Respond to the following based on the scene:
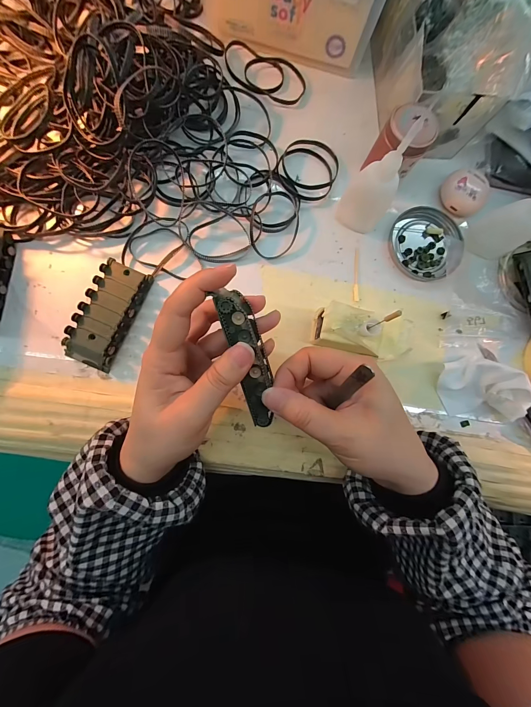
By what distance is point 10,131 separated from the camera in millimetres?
247

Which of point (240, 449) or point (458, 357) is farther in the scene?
point (458, 357)

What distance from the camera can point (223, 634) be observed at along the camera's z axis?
356mm

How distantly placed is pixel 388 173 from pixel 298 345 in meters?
0.164

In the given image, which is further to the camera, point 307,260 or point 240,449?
point 307,260

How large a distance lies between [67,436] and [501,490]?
1.364 ft

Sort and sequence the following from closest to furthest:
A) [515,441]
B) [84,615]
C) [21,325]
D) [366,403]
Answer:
[366,403] < [84,615] < [21,325] < [515,441]

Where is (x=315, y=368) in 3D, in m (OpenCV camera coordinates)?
(0.035, 0.011, 0.199)

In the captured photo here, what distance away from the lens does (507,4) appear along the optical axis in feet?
0.761

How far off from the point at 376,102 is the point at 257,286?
256 millimetres

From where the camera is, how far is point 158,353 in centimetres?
17.7

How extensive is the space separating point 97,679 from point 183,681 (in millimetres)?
95

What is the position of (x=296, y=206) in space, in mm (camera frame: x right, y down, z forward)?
(31, -152, 292)

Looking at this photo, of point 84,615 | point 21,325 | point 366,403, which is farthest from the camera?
point 21,325

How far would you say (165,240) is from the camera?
0.282 meters

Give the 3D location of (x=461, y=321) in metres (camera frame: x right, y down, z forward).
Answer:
(0.200, -0.033, 0.290)

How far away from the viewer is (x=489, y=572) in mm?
224

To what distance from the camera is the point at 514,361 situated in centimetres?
30.5

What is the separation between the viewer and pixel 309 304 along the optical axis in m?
0.286

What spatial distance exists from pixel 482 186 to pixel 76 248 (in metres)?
0.418

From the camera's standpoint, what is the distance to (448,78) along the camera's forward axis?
0.855ft

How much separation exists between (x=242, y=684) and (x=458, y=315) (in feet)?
1.585

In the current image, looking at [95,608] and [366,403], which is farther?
[95,608]
